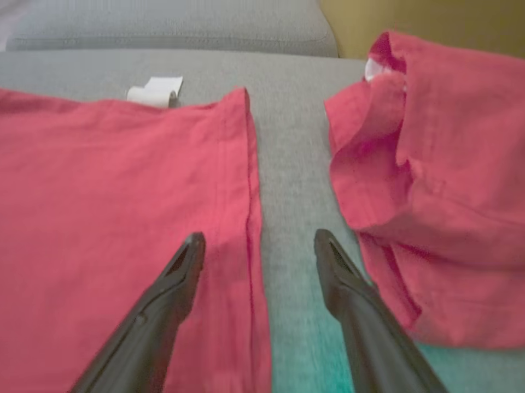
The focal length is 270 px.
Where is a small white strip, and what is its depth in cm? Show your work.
Position in the image: (156, 90)
Opposite edges: (127, 92), (179, 92)
Apparent span = 179 - 127 = 52 px
True span ≈ 3.4 cm
Distance = focal length × true span / apparent span = 270 × 3.4 / 52 = 17.7 cm
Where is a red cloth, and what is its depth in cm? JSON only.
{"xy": [69, 219], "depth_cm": 11.9}
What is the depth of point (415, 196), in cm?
10.2
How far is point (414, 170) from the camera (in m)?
0.111
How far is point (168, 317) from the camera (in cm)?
7.3
